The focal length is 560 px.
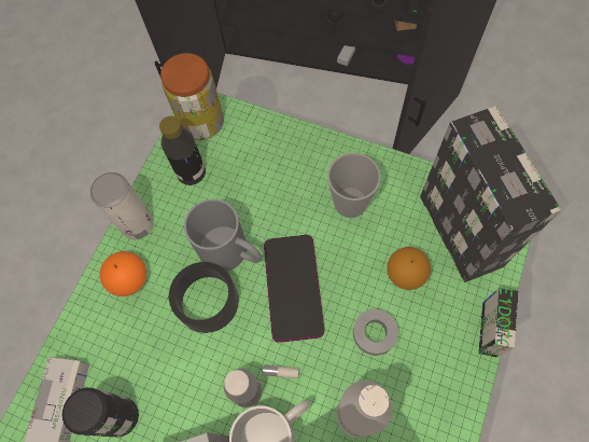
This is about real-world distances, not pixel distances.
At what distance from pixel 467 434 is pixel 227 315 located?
366 millimetres

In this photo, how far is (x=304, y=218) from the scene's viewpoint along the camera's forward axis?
2.886 ft

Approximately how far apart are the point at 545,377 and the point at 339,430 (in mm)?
1107

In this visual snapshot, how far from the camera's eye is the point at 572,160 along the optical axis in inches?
74.25

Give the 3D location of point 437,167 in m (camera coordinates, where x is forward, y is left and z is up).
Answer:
(0.772, -0.199, 0.074)

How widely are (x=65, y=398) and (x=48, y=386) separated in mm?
29

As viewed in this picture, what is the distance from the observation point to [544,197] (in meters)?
0.640

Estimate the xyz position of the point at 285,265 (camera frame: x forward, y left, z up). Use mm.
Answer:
(842, 13, -68)

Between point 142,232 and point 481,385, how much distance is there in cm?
54.5

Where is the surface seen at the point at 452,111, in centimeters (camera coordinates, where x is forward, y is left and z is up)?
(197.7, -56.3, 38.9)

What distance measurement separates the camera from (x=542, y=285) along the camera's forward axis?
172.6 centimetres

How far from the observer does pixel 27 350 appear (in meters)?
1.710

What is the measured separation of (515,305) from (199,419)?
1.492ft

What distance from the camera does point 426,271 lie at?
2.589 feet

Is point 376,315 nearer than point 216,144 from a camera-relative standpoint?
Yes

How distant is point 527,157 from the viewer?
0.660m

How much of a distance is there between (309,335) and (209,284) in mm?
172

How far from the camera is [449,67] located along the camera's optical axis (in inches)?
63.25

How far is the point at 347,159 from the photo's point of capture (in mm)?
823
